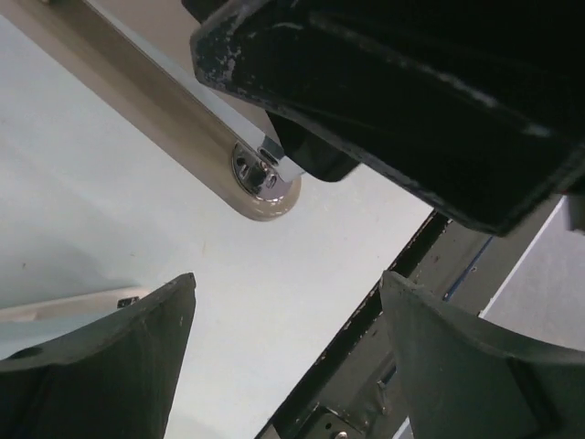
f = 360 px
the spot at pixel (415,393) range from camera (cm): 11.1
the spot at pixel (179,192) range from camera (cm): 22.2
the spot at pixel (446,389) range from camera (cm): 9.1
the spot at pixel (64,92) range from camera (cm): 18.5
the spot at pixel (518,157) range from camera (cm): 6.0
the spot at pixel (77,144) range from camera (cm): 19.3
